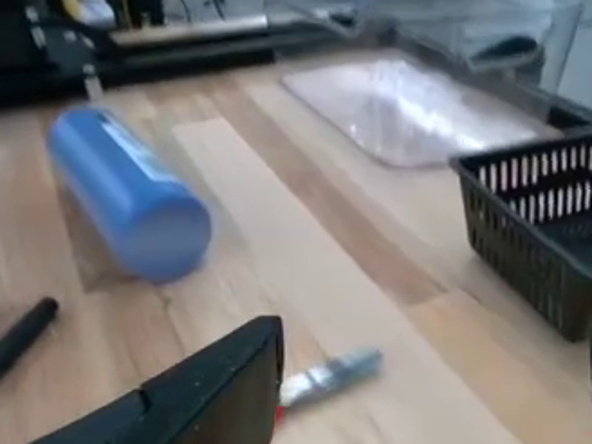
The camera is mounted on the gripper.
The distance between the camera and the spot at (175, 118) comes out to 19 inches.
Going straight from the spot at (437, 394) to the spot at (159, 325) covers 5 inches.
The spot at (399, 291) sits 12 inches from the camera.
In camera coordinates, the spot at (437, 394) has a depth of 9 inches.
